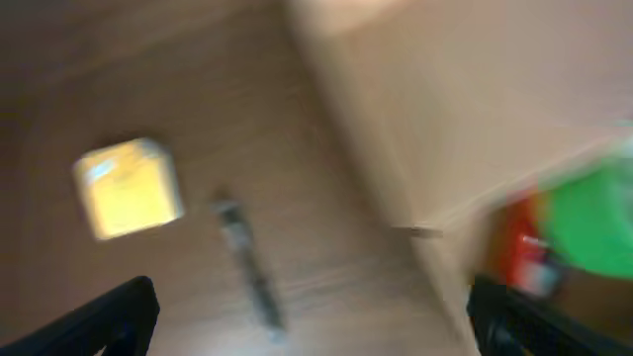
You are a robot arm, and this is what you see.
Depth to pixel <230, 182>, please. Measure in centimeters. 29.3 centimeters
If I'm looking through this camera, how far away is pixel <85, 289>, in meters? 0.334 meters
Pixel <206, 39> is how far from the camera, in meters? 0.293 meters
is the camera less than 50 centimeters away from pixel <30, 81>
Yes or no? yes
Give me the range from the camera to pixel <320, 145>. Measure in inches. 10.8 inches
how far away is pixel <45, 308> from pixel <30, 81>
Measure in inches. 9.6 inches
